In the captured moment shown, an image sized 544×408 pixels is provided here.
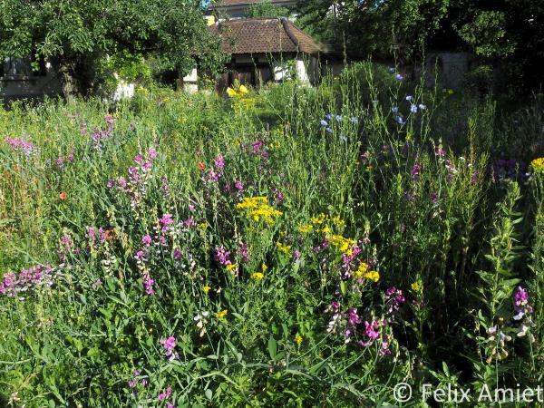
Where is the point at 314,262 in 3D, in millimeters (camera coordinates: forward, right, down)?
(2330, 202, 280)

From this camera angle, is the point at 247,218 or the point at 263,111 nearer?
the point at 247,218

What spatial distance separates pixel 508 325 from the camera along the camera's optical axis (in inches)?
75.8

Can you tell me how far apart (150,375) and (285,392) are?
20.7 inches

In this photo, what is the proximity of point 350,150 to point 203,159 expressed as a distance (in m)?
1.30

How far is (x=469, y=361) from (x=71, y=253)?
6.65 ft

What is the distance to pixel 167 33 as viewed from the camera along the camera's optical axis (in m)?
13.3

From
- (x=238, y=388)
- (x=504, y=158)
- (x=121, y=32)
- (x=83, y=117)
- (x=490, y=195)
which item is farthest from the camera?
(x=121, y=32)

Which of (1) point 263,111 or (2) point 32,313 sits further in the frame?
(1) point 263,111

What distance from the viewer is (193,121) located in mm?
6266

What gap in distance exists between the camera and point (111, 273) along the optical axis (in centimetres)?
250

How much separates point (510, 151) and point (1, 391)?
391cm

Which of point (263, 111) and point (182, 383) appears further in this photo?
point (263, 111)

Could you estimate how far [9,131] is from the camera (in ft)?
18.4

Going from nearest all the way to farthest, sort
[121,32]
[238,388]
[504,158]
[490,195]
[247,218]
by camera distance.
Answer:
[238,388], [247,218], [490,195], [504,158], [121,32]

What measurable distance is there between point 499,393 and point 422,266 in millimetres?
690

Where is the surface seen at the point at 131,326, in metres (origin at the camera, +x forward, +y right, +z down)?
(2.35, -0.68, 0.59)

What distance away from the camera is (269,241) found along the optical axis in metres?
2.28

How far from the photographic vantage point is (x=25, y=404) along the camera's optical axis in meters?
2.04

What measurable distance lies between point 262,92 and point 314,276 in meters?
5.78

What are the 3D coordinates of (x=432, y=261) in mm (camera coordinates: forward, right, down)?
(2438, 801, 288)

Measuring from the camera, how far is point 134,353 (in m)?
2.11

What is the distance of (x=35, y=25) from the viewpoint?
11.3 m
